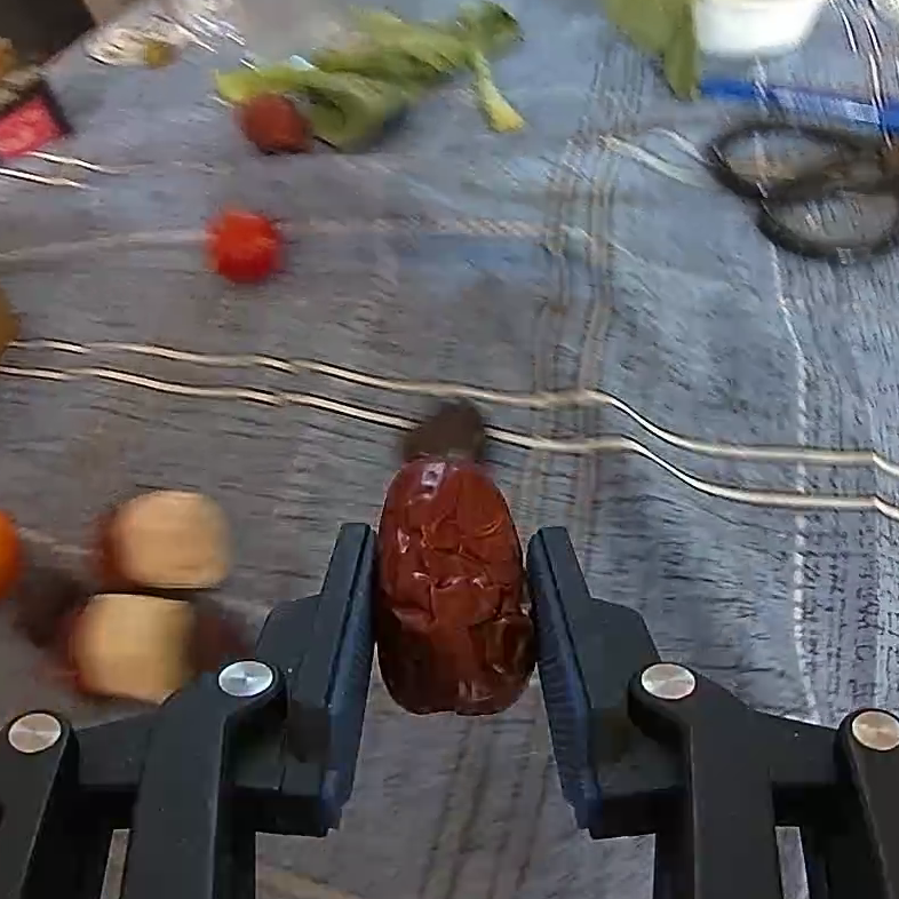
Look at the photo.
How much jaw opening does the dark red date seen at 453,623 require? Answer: 2.2 centimetres
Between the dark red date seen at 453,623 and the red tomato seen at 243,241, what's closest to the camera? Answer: The dark red date
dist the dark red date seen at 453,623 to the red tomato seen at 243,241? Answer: 20.4 centimetres
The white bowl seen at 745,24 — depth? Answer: 30.6 centimetres
